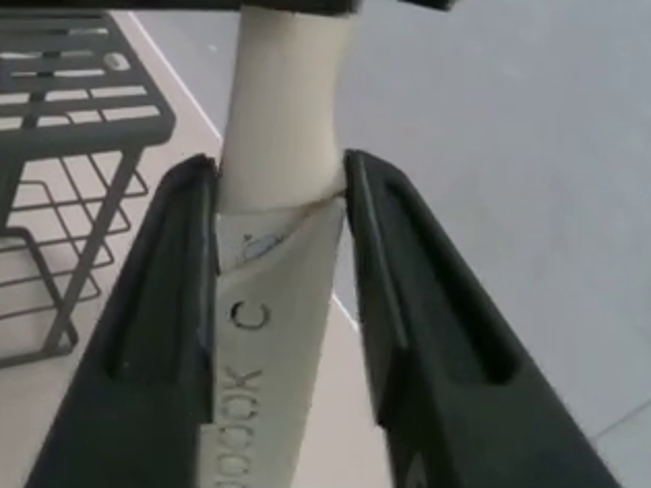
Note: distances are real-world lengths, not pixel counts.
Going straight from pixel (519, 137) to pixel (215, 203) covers 52.2 cm.
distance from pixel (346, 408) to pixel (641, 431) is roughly 23.9 cm
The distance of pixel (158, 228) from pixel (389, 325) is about 3.7 cm.
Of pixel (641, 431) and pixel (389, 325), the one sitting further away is pixel (641, 431).
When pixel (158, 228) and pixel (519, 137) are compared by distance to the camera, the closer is pixel (158, 228).
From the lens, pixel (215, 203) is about 11.1 cm away.
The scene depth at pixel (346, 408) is 65.6 cm.
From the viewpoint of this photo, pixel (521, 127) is 59.2 cm away.
